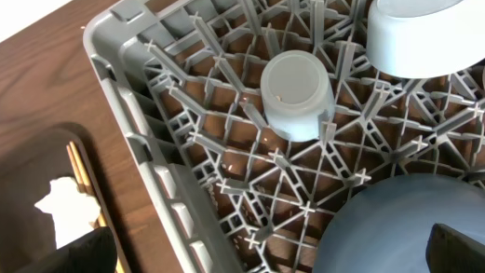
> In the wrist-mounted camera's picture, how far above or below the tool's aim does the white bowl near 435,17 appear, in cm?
up: 6.2 cm
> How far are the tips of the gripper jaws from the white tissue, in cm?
35.8 cm
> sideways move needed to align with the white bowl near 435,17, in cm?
right: 12.3 cm
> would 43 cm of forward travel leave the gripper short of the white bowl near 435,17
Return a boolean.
false
